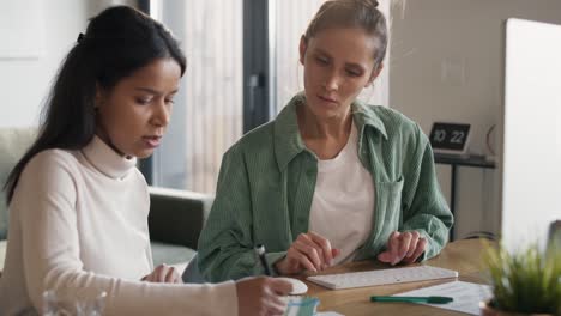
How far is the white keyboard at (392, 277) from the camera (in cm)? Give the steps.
Edge pixels: (315, 283), (453, 270)
Real span ≈ 27.5 cm
Apparent span = √((453 − 315)² + (283 − 270)²) = 139 px
Focal length ≈ 1150 px
Distance = focal length × real span / apparent span = 1150 × 27.5 / 139 = 227.5 cm
